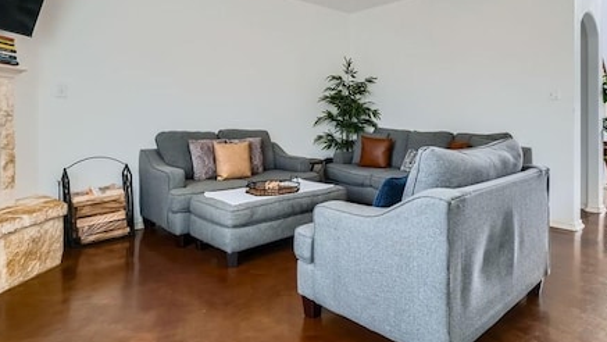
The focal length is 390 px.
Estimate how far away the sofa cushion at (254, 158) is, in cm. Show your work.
Edge pixels: (249, 137), (262, 172)
Real size ≈ 40.3 cm
Size in the image = √((262 − 249)² + (172 − 137)²) = 37 px
Distance from the camera = focal length × real size / size in the image = 390 × 40.3 / 37 = 424.8 cm
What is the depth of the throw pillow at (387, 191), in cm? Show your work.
Edge pixels: (373, 206), (406, 177)
Real size ≈ 21.4 cm
Size in the image = √((406 − 373)² + (206 − 177)²) = 44 px
Distance from the camera = focal length × real size / size in the image = 390 × 21.4 / 44 = 189.7 cm
